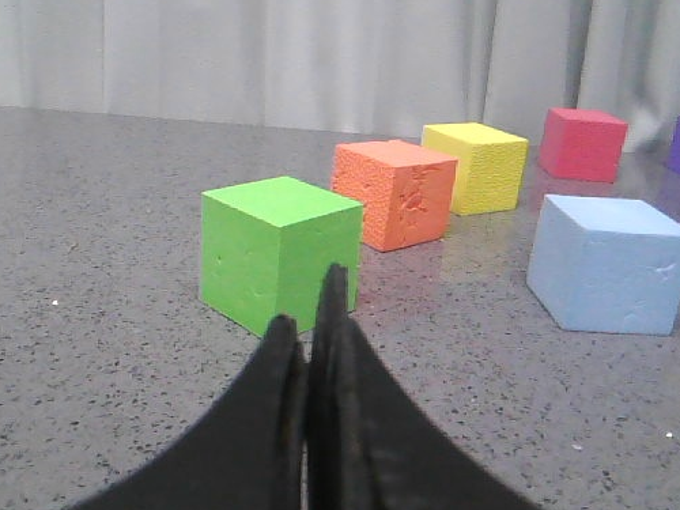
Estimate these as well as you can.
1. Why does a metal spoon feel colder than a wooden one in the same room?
Metal conducts heat away from your hand faster than wood does.
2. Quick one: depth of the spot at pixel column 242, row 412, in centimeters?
Roughly 8.7 cm
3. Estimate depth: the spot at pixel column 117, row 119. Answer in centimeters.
Roughly 73.0 cm
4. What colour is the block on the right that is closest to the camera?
Light blue
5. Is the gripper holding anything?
No, the gripper isn't holding anything.
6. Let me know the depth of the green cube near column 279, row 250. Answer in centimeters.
Roughly 30.5 cm
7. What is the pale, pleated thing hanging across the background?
A curtain
